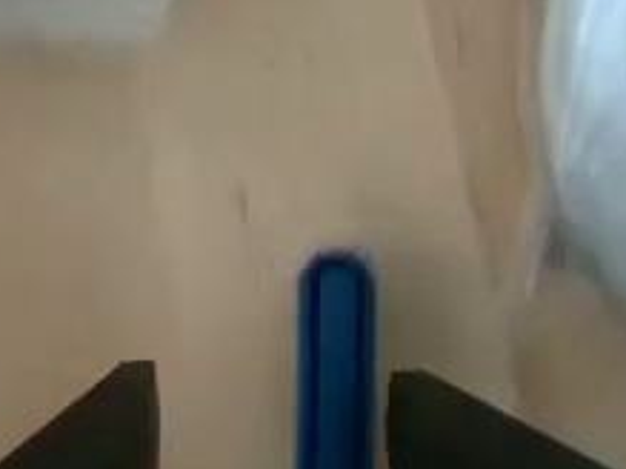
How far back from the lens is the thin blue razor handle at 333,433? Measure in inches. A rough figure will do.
5in.

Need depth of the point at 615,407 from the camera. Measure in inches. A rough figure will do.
5in.

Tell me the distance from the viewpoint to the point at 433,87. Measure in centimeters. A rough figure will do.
13cm.

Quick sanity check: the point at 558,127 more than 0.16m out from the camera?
No.

